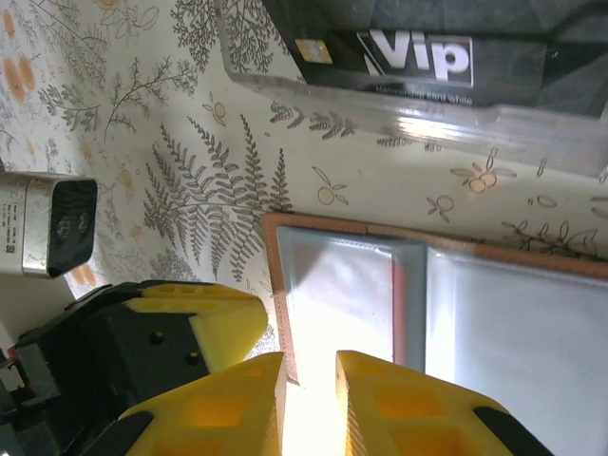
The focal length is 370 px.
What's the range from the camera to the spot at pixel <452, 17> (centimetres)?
8 cm
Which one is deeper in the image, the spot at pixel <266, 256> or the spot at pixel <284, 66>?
the spot at pixel <266, 256>
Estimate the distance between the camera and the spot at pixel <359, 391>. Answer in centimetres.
7 cm
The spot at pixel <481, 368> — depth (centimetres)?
13 cm
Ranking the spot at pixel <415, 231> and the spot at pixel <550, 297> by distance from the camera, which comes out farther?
the spot at pixel <415, 231>
